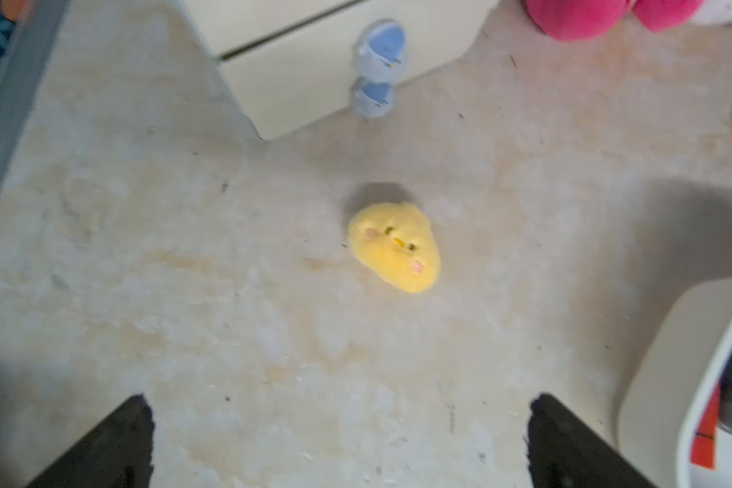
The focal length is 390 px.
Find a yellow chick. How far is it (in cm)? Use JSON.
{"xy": [394, 246], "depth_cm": 24.6}
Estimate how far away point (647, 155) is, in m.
0.291
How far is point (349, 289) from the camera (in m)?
0.267
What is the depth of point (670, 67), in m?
0.310
